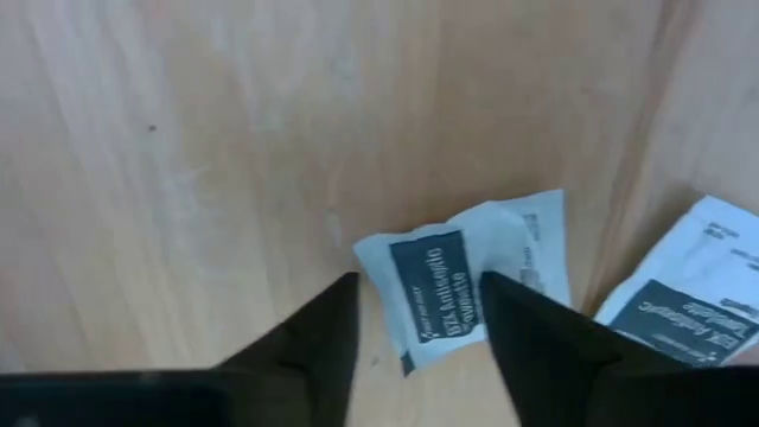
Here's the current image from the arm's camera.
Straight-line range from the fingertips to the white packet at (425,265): 0.4 inches.
